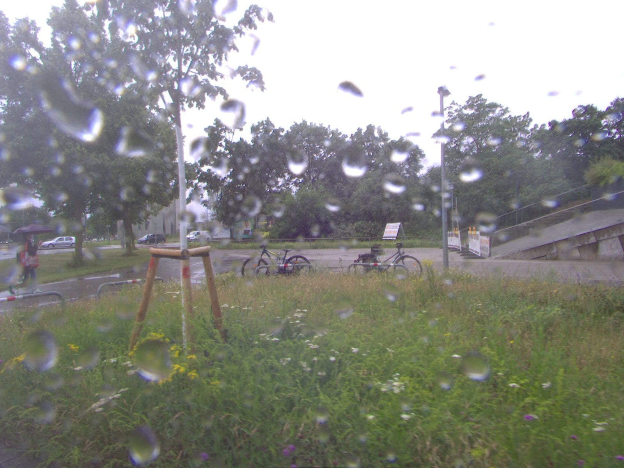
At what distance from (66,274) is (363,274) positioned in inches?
437

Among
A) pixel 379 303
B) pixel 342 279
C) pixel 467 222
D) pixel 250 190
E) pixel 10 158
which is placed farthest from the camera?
pixel 250 190

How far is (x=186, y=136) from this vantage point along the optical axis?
3627 mm

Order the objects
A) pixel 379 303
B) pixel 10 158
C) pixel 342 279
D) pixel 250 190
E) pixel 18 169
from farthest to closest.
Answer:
pixel 250 190 → pixel 18 169 → pixel 10 158 → pixel 342 279 → pixel 379 303

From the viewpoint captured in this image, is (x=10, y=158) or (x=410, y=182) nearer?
(x=10, y=158)

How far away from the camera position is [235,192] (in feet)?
171

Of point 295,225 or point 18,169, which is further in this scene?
point 295,225

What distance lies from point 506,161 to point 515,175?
1596 mm

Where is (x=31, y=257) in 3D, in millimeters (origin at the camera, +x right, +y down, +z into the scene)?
(-7215, 596, 9915)

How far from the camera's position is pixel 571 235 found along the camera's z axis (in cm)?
1393

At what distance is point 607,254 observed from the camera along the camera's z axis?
1316cm

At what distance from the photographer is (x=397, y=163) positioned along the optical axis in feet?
157

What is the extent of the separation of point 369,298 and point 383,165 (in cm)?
4297

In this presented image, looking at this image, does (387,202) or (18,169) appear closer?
(18,169)

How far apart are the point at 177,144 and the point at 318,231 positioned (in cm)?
4002

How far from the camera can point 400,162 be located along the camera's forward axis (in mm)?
45891

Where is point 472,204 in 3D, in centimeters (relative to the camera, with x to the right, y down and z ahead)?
(1668, -293, 3962)

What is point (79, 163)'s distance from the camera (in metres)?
15.1

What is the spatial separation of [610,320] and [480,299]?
4.93 feet

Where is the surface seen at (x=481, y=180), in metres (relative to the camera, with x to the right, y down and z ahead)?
(16.87, -5.13, 38.15)

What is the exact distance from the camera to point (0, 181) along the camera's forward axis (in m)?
17.7

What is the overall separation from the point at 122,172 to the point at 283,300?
1276 centimetres

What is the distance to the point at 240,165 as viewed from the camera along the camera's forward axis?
49.9 metres
